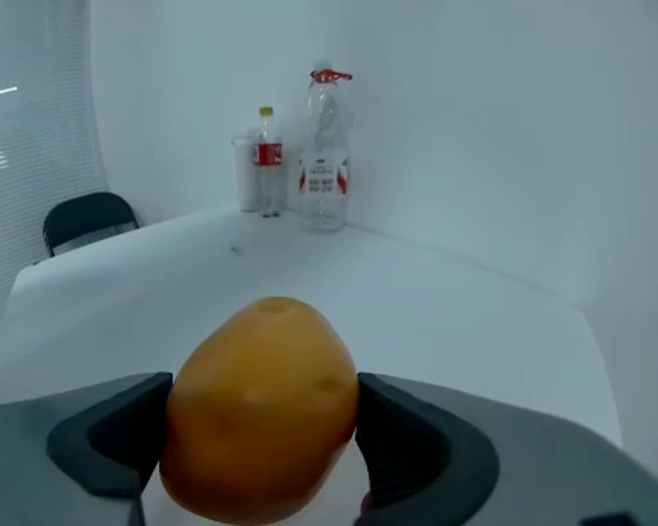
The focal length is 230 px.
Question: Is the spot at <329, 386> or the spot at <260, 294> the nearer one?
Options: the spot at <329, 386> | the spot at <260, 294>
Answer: the spot at <329, 386>

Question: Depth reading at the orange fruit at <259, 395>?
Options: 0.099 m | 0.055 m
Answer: 0.055 m

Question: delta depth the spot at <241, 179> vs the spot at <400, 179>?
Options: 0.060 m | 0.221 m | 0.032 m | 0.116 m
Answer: 0.116 m

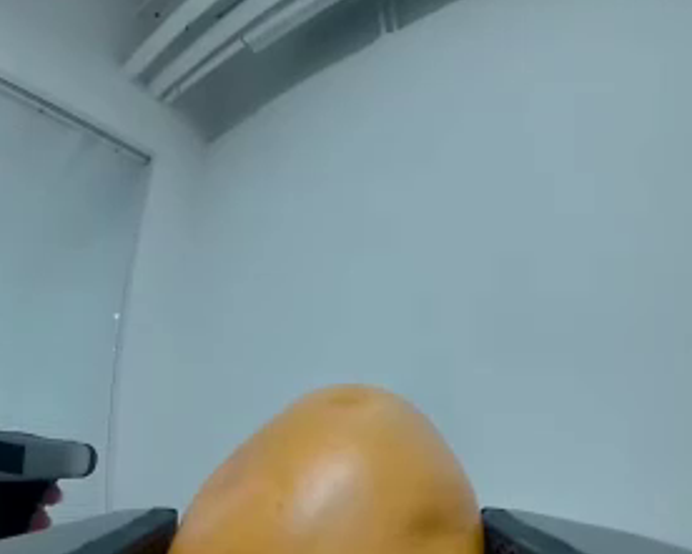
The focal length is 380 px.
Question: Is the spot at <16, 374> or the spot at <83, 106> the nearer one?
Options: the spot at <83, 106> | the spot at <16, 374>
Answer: the spot at <16, 374>

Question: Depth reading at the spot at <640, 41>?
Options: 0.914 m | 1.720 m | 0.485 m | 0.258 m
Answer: 0.914 m

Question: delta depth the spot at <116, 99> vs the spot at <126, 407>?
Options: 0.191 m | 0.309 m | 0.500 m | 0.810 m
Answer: 0.309 m

